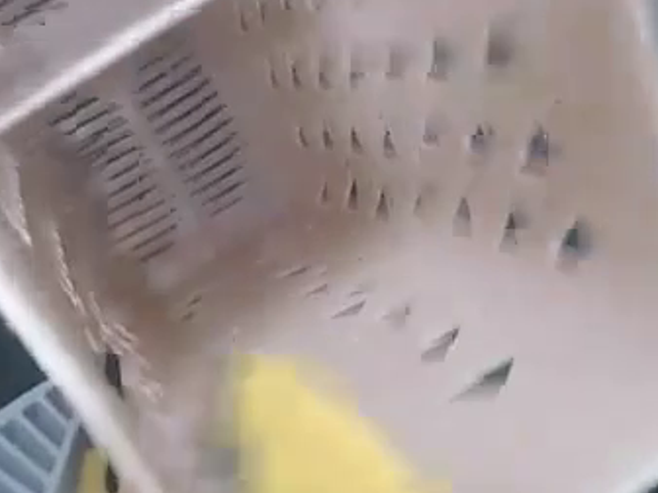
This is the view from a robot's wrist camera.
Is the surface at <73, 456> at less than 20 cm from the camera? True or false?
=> True
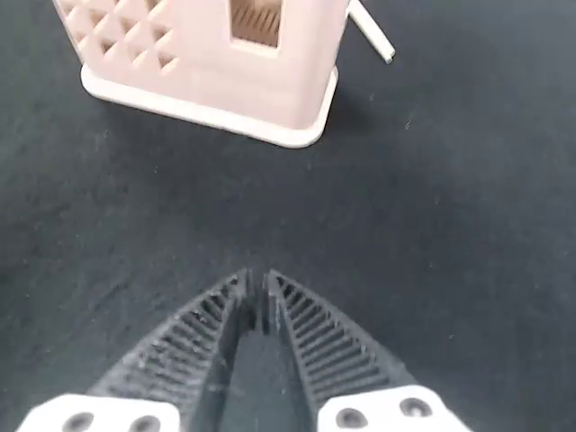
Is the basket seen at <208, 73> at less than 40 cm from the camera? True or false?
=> True
